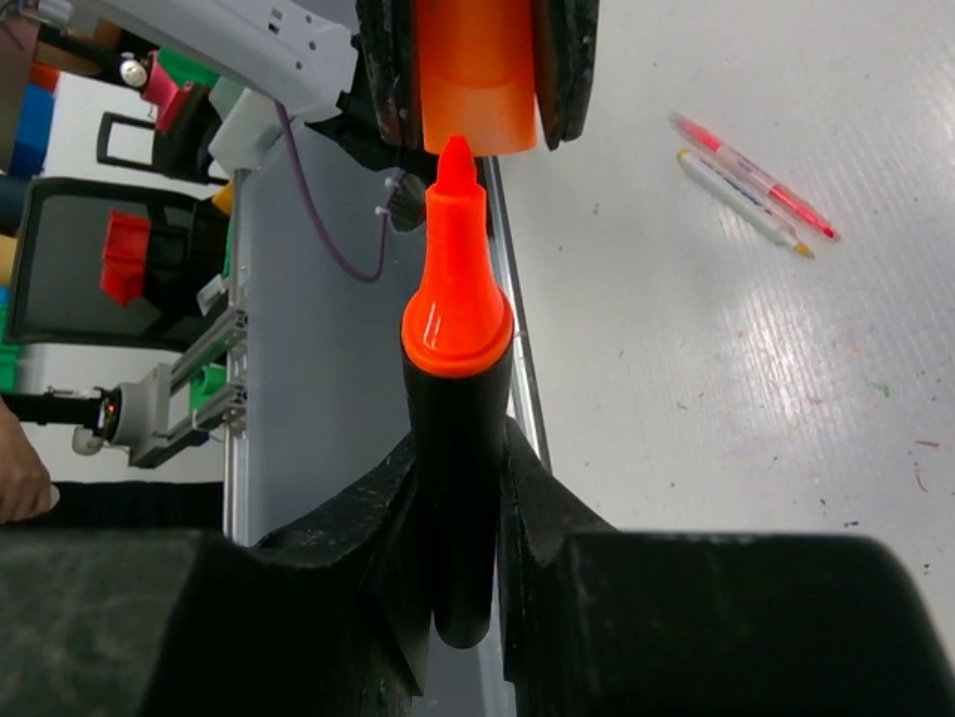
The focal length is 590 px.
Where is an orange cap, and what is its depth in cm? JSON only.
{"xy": [475, 45], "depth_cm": 7.2}
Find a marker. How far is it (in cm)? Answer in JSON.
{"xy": [705, 172], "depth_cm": 37.5}
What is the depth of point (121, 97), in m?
2.07
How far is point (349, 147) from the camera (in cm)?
48.8
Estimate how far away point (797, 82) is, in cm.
34.7
